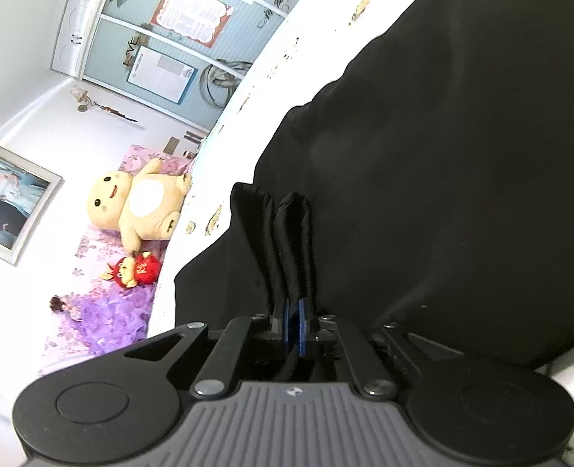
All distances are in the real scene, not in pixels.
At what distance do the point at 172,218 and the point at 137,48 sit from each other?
1.78 m

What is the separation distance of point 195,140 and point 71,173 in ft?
3.54

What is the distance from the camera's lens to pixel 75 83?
194.5 centimetres

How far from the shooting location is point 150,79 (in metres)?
2.15

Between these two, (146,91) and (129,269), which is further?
(146,91)

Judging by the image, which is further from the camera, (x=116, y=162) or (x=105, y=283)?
(x=116, y=162)

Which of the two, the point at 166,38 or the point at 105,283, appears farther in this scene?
the point at 166,38

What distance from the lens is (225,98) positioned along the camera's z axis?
238.2 cm

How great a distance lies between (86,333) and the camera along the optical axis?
1065mm

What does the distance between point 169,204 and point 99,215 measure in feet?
1.37

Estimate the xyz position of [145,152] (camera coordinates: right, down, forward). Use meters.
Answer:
(-1.027, -0.586, 1.847)

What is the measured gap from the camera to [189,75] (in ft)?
7.10

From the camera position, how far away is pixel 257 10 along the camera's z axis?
1.75 metres

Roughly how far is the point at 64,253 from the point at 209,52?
6.239 ft

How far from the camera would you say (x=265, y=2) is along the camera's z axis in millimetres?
1698

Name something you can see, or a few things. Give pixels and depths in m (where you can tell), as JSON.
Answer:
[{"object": "tan plush toy", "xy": [137, 207], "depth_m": 1.357}, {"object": "garment", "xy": [430, 157]}, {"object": "purple floral cover", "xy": [102, 315], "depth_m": 1.093}]

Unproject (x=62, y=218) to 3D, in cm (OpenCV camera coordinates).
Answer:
(-143.8, -9.9, 141.9)

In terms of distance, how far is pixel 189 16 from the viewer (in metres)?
1.74
